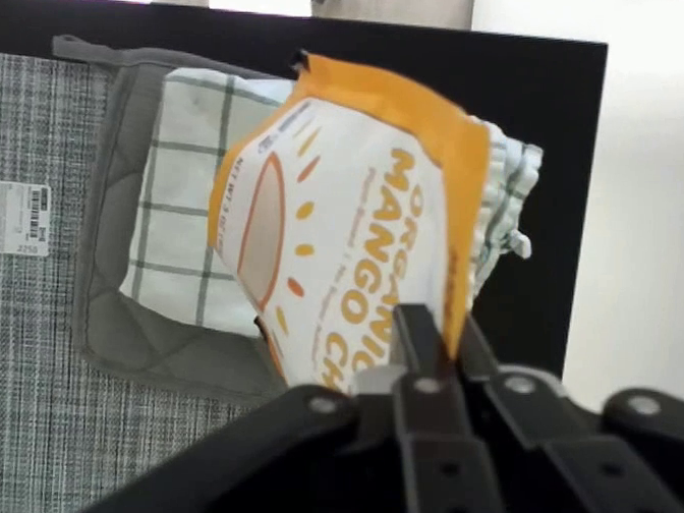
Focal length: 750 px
Where along the depth axis is pixel (99, 215), counting from the camera?

451 millimeters from the camera.

Is the separation between pixel (115, 391) and the camera under 1000 millimeters? Answer yes or no.

Yes

How far is pixel (309, 198) from me, looking through this camera?

It's 210 millimeters away.

Need depth of pixel (314, 425) from the camera.

Roughly 113 millimeters.

What's the depth of pixel (438, 263) in this frame?

167 millimeters from the camera.

Compare the depth of pixel (60, 2) and pixel (421, 193). Which is farther?

Pixel (60, 2) is the farther one.

